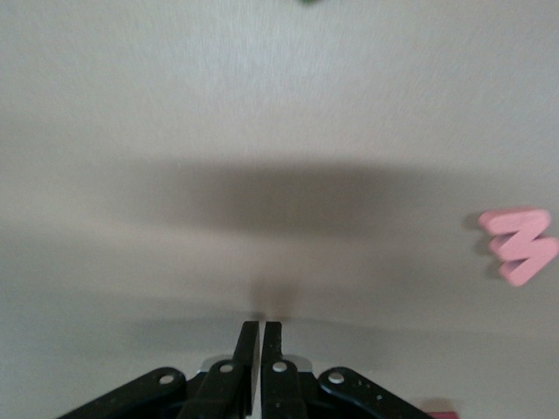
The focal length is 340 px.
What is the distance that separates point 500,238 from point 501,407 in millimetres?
97

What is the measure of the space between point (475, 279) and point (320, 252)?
73mm

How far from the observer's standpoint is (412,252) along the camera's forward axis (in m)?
0.152

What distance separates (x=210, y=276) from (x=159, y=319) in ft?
0.117

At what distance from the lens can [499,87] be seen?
13.3cm

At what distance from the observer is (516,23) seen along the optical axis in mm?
126

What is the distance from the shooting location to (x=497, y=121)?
136 mm

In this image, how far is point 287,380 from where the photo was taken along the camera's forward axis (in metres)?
0.110

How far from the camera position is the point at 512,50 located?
12.9 cm

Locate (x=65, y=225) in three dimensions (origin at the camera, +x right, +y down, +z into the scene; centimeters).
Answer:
(-9.8, 0.6, 15.2)

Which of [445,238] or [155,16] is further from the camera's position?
[445,238]

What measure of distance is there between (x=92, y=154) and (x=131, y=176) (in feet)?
0.061

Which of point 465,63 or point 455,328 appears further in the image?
point 455,328

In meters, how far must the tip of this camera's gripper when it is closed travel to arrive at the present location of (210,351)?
0.027

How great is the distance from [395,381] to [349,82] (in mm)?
147

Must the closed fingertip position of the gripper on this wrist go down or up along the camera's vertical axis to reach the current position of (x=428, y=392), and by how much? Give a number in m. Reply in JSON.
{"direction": "down", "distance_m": 0.030}

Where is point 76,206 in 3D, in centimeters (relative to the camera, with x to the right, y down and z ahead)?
(-9.2, -0.3, 14.9)

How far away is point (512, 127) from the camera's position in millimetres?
137

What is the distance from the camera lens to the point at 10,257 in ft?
0.514

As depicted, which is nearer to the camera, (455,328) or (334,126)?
(334,126)

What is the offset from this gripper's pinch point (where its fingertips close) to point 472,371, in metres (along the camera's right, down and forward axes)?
(0.107, 0.018, 0.005)

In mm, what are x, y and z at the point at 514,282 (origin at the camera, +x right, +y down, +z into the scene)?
(103, 31, 149)

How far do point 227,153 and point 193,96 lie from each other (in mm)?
26

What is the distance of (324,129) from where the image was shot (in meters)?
0.138

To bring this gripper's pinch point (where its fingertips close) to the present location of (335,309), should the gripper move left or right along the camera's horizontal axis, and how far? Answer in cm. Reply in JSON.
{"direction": "right", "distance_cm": 3.6}
